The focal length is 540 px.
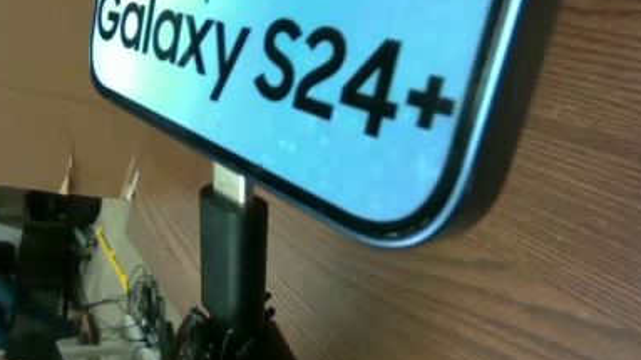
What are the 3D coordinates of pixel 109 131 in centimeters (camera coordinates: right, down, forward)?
(-32.9, -7.5, 81.0)

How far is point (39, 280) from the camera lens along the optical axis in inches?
118.80

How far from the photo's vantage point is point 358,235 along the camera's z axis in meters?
0.051

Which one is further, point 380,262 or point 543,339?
point 380,262

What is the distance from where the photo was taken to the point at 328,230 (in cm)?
48.8

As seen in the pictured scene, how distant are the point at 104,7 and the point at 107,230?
10.229 feet

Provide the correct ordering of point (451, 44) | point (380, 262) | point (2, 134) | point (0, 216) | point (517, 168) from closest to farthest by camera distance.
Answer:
point (451, 44) → point (517, 168) → point (380, 262) → point (2, 134) → point (0, 216)

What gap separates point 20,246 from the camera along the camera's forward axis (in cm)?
301.2

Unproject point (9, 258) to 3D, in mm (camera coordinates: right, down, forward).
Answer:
(-1804, 463, 2963)

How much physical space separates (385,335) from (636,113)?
0.225 m

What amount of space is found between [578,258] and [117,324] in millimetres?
2704

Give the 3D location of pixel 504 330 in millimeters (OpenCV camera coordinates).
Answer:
(110, 91, 354)

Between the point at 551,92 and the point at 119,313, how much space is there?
269.5 centimetres

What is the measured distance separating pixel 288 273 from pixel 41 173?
0.464 meters

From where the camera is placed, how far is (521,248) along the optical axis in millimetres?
351

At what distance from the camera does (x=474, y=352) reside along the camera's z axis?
0.367 metres

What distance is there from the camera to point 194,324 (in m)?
0.085

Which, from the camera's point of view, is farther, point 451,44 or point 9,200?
point 9,200

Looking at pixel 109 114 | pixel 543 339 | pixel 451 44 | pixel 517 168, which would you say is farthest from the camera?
pixel 109 114

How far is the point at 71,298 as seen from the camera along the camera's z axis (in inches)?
121.96

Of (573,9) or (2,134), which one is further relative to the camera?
(2,134)

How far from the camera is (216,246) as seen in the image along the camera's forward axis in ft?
0.270

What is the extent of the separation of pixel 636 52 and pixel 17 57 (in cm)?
71.2
